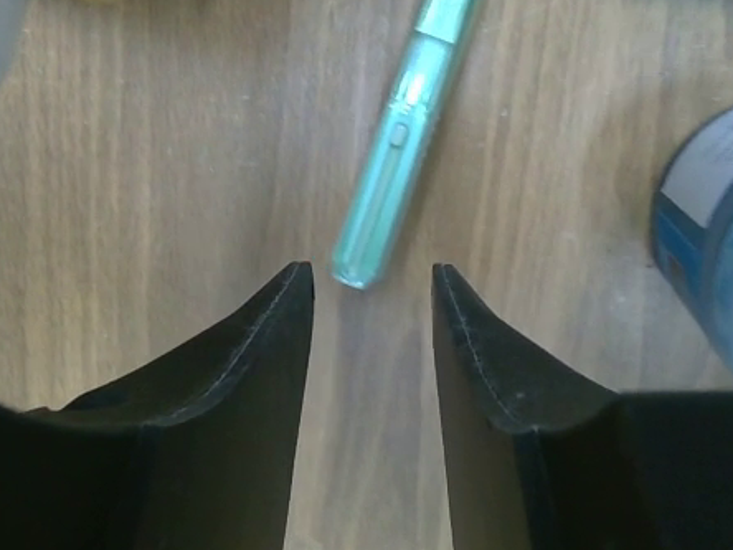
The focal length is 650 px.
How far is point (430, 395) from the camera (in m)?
0.19
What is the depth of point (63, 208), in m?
0.19
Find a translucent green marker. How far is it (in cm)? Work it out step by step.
Pixel: (430, 61)
Edges: (387, 109), (435, 126)
Size in pixels = sqrt((435 - 387)^2 + (126 - 109)^2) = 51 px
Physical size ≈ 1.2 cm
Depth = focal length * physical size / size in pixels = 650 * 1.2 / 51 = 15.3 cm
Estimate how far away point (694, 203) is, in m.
0.14
